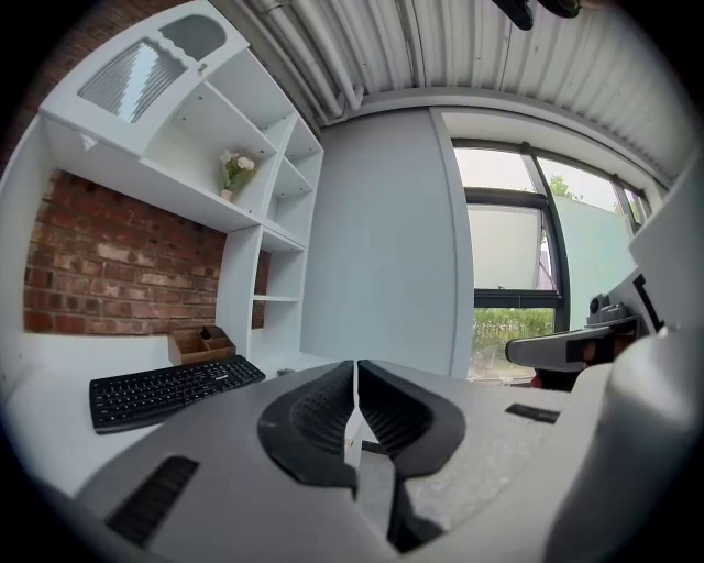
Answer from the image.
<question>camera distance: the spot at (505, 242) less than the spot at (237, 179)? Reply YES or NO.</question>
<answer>NO</answer>
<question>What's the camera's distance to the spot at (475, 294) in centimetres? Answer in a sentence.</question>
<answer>The camera sees the spot at (475, 294) at a depth of 107.3 centimetres.</answer>
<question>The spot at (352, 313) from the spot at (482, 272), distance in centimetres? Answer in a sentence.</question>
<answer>In the real scene, the spot at (352, 313) and the spot at (482, 272) are separated by 106.8 centimetres, point to point.</answer>
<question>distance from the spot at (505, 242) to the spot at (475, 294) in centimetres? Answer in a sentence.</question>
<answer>The spot at (505, 242) and the spot at (475, 294) sit about 54.8 centimetres from each other.</answer>
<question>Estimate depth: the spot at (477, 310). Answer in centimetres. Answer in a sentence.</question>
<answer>The distance from the camera to the spot at (477, 310) is 110.8 centimetres.</answer>
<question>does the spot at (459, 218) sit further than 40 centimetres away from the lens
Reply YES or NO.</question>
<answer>YES</answer>
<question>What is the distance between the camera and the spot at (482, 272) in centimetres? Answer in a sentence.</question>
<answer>The picture puts the spot at (482, 272) at a depth of 112.0 centimetres.</answer>
